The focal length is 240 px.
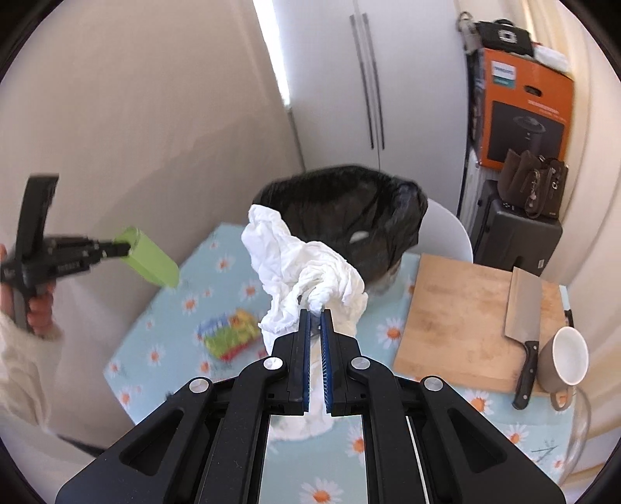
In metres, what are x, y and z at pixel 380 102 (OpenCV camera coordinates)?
(0.368, -0.807, 1.006)

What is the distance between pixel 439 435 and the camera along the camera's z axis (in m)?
0.042

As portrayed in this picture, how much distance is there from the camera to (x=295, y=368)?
3.10 inches

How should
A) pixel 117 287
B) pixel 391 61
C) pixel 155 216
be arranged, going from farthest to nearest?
pixel 391 61 → pixel 155 216 → pixel 117 287

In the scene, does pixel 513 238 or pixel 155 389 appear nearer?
pixel 155 389

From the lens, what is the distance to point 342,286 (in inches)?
5.21

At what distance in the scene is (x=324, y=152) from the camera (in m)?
1.374

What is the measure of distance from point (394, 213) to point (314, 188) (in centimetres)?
21.7

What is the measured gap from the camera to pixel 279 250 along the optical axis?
0.133 metres

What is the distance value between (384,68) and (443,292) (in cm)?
110.7

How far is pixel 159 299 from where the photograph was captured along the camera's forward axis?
1.790 feet

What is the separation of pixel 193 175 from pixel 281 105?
776 mm

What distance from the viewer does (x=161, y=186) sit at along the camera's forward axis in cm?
54.9

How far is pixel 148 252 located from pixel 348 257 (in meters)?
0.230

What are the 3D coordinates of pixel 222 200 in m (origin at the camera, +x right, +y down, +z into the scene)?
(-0.296, -0.198, 0.763)

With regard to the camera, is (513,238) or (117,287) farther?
(513,238)

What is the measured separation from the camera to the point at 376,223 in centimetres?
46.6

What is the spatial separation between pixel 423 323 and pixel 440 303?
5.4cm

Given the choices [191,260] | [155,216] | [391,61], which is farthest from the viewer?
[391,61]

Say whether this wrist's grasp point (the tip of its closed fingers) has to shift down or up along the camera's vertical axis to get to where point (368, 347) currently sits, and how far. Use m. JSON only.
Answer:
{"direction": "down", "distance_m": 0.111}

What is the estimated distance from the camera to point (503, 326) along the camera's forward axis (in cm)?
29.9

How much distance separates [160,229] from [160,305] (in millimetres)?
212

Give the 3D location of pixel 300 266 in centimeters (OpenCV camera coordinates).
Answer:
(-0.5, 0.5, 13.3)

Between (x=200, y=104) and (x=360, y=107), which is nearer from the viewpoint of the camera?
(x=200, y=104)

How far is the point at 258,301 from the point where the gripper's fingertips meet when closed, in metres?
0.372

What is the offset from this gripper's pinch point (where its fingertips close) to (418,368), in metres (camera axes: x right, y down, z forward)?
(0.163, 0.129, 0.176)

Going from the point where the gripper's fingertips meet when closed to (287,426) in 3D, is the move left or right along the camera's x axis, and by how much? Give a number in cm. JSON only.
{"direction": "left", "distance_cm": 3.4}
